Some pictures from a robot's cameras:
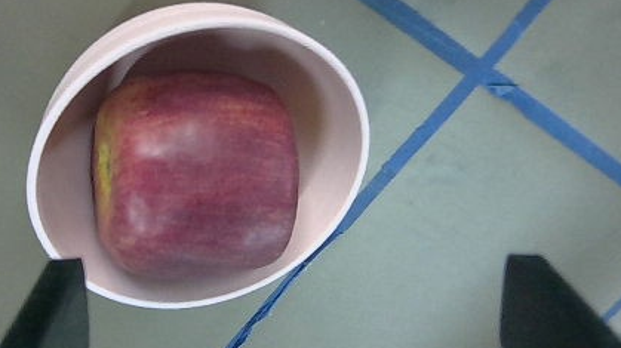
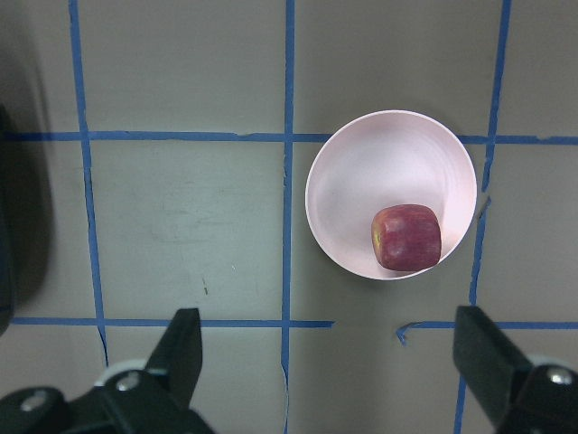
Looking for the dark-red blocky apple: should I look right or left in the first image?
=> left
